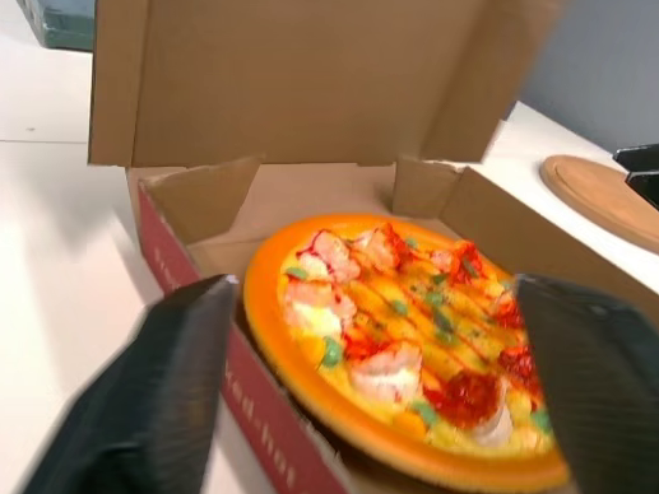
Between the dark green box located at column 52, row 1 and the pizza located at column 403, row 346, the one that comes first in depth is the pizza.
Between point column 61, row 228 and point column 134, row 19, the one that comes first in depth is point column 134, row 19.
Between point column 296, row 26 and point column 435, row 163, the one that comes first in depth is point column 296, row 26.
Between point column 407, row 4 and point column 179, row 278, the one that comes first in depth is point column 179, row 278.
